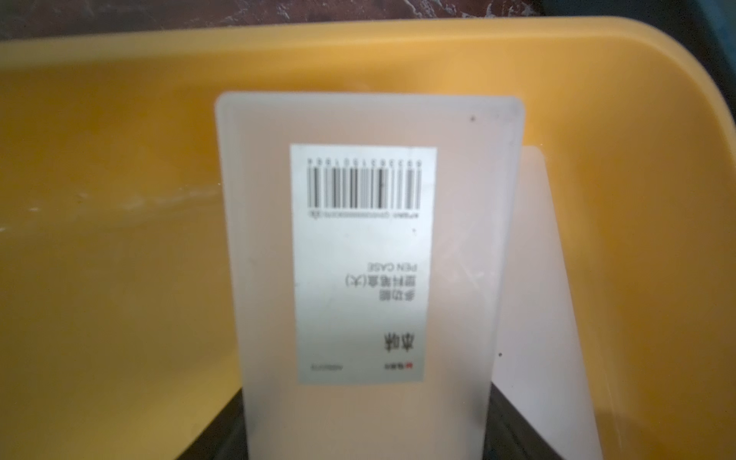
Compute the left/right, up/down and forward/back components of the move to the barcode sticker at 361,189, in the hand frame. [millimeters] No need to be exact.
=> 1 mm to the left, 69 mm up, 5 mm back
